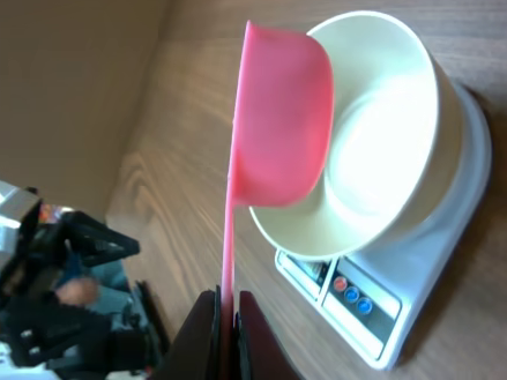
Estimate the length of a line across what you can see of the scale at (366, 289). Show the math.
Physical size ≈ 17.8 cm
Edge pixels: (325, 318), (490, 162)
Size in pixels = √((490 - 325)² + (318 - 162)²) = 227 px
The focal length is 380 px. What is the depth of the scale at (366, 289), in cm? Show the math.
Distance from the camera = focal length · physical size / size in pixels = 380 · 17.8 / 227 = 29.8 cm
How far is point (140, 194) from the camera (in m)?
0.839
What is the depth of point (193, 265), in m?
0.573
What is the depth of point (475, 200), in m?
0.241
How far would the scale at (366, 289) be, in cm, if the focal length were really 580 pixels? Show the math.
Distance from the camera = focal length · physical size / size in pixels = 580 · 17.8 / 227 = 45.5 cm
